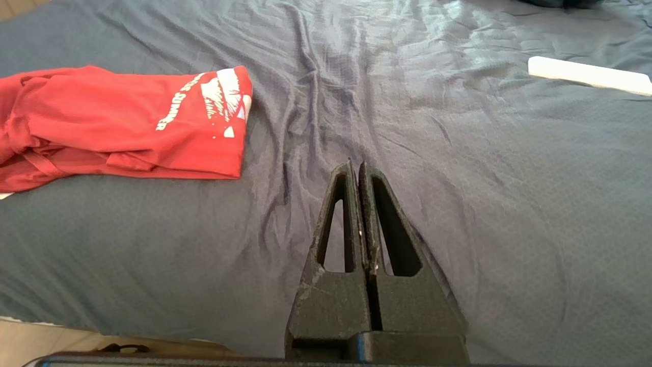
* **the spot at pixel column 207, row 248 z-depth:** 339 millimetres
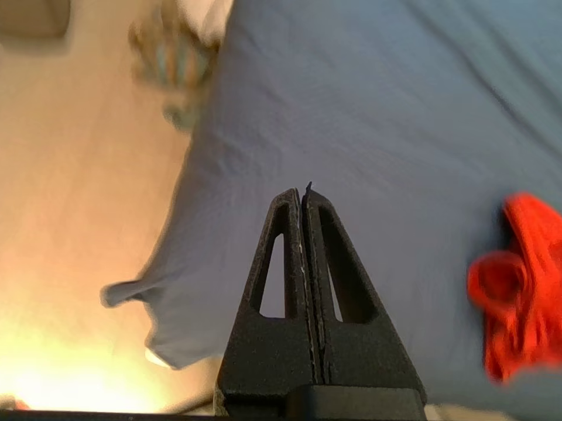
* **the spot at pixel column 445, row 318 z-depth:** 400 millimetres
